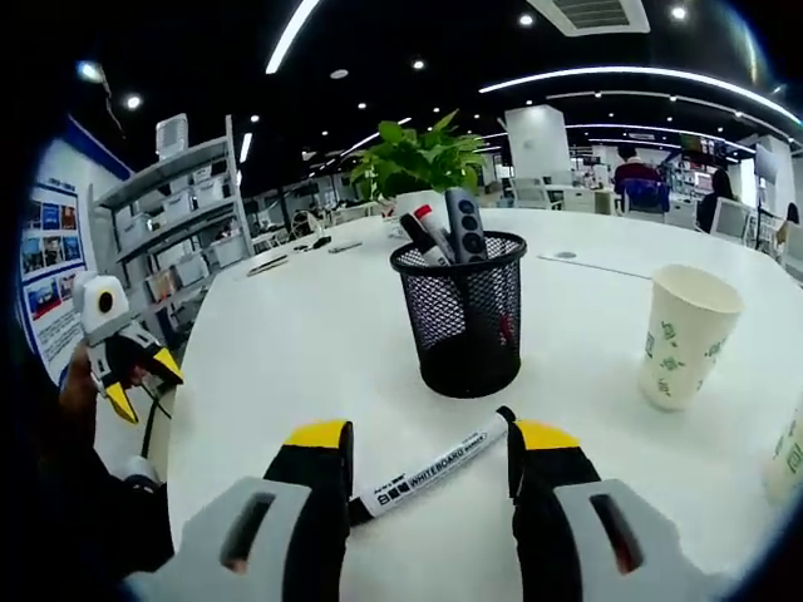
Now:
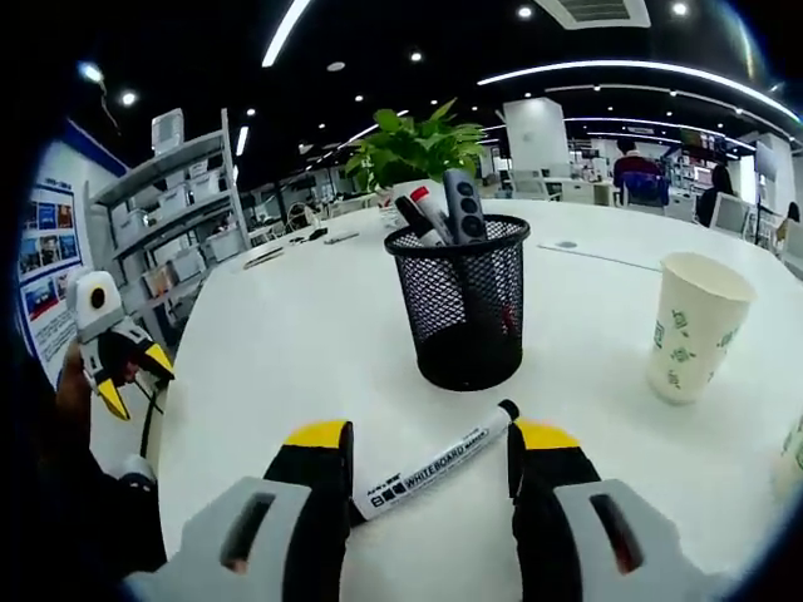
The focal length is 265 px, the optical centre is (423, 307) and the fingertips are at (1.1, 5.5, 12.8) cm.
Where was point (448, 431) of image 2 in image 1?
[448, 435]
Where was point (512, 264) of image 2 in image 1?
[510, 279]
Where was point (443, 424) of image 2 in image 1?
[443, 428]
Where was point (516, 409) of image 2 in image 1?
[513, 415]
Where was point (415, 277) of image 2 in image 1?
[419, 293]
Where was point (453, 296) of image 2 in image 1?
[454, 311]
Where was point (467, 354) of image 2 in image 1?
[467, 363]
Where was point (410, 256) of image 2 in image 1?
[415, 274]
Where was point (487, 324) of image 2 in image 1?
[486, 335]
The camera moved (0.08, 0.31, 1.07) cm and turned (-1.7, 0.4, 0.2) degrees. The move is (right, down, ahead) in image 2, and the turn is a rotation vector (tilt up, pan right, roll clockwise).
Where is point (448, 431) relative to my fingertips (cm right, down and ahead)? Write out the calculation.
In image 1: (448, 435)
Lens distortion: small
Without the rotation = (448, 435) rotated by (1.7, -0.4, -0.2) degrees = (446, 425)
Shift in y = 425 − 431 = -6 px, too small to triangulate
Depth ≈ 14.2 cm
Right of the camera ≈ 1.5 cm
Down from the camera ≈ 7.3 cm
From the fingertips = (right, down, depth) − fingertips = (1.5, 7.3, 14.2) − (1.1, 5.5, 12.8) = (0.4, 1.8, 1.4) cm
Between the fingers? maybe
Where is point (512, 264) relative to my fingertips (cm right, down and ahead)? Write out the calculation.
In image 1: (510, 279)
Lens distortion: small
Without the rotation = (510, 279) rotated by (1.7, -0.4, -0.2) degrees = (508, 271)
Shift in y = 271 − 264 = 7 px, too small to triangulate
Depth ≈ 13.8 cm
Right of the camera ≈ 4.9 cm
Down from the camera ≈ -2.4 cm
From the fingertips = (right, down, depth) − fingertips = (4.9, -2.4, 13.8) − (1.1, 5.5, 12.8) = (3.8, -7.9, 1.0) cm
Between the fingers? no
